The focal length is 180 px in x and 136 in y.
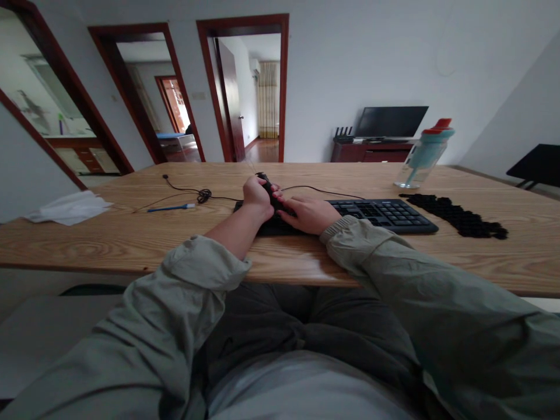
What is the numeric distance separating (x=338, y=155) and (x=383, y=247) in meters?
2.307

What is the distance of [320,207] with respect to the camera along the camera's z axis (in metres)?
0.333

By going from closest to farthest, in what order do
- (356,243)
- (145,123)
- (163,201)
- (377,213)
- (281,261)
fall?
1. (356,243)
2. (281,261)
3. (377,213)
4. (163,201)
5. (145,123)

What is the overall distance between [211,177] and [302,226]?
0.483m

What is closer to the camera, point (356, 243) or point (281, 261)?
point (356, 243)

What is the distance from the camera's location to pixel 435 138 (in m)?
0.496

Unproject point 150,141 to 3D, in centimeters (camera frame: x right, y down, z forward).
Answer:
(-182.3, -127.6, 238.1)

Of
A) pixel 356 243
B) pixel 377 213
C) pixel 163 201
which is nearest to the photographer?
pixel 356 243

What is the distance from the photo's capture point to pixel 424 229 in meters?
0.390

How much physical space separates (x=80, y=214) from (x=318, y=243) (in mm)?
583

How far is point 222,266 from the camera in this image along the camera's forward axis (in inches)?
8.88

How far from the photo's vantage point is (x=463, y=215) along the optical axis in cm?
44.4

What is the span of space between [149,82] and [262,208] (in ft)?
21.958

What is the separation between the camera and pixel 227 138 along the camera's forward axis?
253.1 centimetres

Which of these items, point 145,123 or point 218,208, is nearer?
point 218,208

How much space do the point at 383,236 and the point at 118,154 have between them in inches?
117.91

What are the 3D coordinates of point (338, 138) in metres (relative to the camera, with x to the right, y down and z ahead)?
(0.724, -1.178, 2.282)

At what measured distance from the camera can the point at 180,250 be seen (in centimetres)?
22.5

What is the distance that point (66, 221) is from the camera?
39.1 centimetres

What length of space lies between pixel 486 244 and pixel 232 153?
293.0cm

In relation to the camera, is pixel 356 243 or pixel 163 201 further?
pixel 163 201

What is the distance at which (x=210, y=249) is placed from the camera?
0.228 meters

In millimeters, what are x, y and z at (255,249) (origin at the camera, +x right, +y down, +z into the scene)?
(-47, 96, 332)
